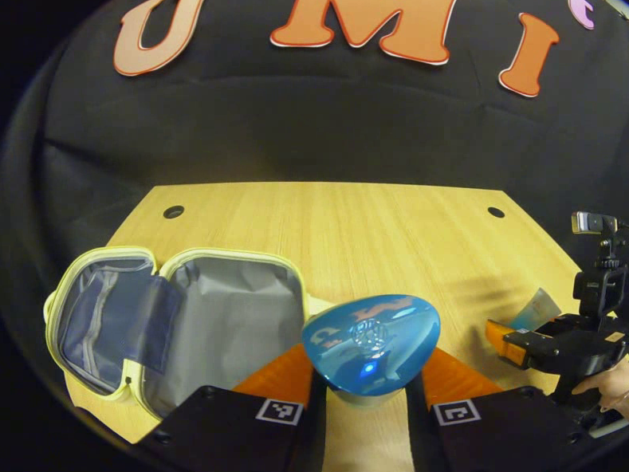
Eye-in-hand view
Question: How much farther from the viewer is the surface at 366,147 than the surface at 357,98, in millimetres?
Answer: Approx. 106 millimeters.

Question: Give me the range from the camera to the surface at 366,110. Answer in millimetres.
Answer: Approx. 504 millimeters.

Question: Tell me the distance between the surface at 366,110 and the surface at 357,98. Answer in millimetres.
Answer: Approx. 40 millimeters.

Question: Using depth, how far is the surface at 534,93 from the surface at 408,92, in millimetres?
Answer: Approx. 390 millimeters.

Question: how far between the surface at 366,147 and the surface at 564,127
Answer in millimetres.
Answer: Approx. 685 millimeters.

